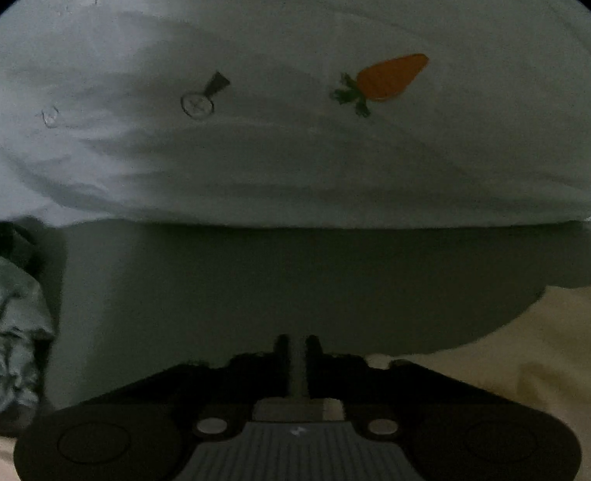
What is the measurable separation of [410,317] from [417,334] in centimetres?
1.2

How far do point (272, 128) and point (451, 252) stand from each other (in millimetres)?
157

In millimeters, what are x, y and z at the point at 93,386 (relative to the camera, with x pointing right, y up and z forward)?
(-128, -87, 131)

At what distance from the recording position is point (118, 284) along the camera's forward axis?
193 mm

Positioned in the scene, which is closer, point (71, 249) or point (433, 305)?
point (433, 305)

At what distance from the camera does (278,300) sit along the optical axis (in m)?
0.174

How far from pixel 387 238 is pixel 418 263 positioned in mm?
32

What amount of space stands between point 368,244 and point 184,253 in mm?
139

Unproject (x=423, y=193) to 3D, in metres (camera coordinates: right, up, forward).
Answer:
(0.098, 0.038, 0.207)

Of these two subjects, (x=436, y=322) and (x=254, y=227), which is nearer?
(x=436, y=322)

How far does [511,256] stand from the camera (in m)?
0.185

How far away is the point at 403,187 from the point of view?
0.206 meters

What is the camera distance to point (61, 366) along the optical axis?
0.461 ft

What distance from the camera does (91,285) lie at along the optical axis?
195 mm

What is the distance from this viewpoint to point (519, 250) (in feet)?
0.621

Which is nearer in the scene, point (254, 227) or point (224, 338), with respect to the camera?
point (224, 338)

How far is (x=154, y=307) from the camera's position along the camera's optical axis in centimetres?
17.5
